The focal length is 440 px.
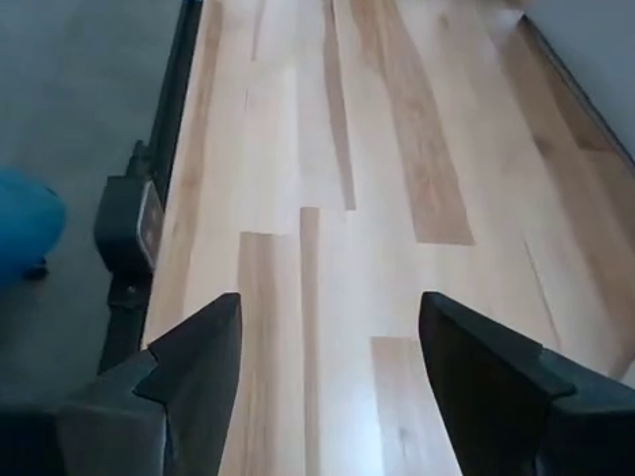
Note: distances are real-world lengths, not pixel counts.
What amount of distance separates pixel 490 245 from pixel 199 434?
0.308m

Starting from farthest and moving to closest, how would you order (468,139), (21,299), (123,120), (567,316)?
1. (123,120)
2. (21,299)
3. (468,139)
4. (567,316)

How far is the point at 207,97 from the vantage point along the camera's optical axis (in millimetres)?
380

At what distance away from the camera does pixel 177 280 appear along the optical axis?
0.280 metres

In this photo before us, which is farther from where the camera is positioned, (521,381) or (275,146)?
(275,146)

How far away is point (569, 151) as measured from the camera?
1.369 feet

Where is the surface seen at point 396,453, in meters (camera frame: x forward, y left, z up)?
(0.246, -0.043, -0.119)

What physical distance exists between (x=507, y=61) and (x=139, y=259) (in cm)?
43.6

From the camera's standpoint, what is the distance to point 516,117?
1.422ft

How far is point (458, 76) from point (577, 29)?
0.450ft

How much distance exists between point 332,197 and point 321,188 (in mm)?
12

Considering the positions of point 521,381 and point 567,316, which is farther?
point 567,316

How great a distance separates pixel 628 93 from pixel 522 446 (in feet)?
1.528

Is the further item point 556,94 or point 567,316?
point 556,94

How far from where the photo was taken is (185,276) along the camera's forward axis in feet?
0.928

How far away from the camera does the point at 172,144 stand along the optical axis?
34.3cm

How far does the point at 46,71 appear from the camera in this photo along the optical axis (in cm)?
150.9

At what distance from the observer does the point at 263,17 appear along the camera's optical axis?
18.14 inches

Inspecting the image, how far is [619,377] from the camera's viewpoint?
29.6cm

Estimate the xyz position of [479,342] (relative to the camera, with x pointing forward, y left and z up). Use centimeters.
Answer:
(7.9, -2.8, -1.8)

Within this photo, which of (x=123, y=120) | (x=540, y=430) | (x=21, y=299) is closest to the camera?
(x=540, y=430)

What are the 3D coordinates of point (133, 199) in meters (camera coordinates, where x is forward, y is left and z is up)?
(0.247, 0.106, 0.022)

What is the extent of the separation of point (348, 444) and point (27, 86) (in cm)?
171.0
